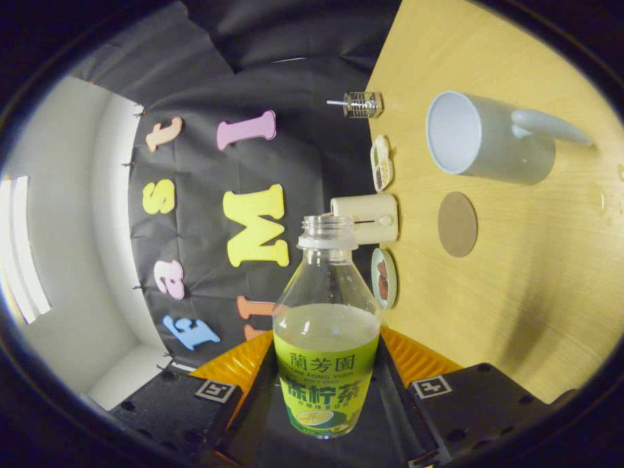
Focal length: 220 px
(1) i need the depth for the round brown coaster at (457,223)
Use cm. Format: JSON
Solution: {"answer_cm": 28.1}
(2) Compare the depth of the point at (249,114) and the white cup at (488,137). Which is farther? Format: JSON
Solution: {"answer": "point at (249,114)"}
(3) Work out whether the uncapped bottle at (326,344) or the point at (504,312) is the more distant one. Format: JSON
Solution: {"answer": "point at (504,312)"}
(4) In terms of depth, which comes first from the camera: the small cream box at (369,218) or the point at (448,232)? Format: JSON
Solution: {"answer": "point at (448,232)"}
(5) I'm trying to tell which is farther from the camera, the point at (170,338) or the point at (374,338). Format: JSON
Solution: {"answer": "point at (170,338)"}
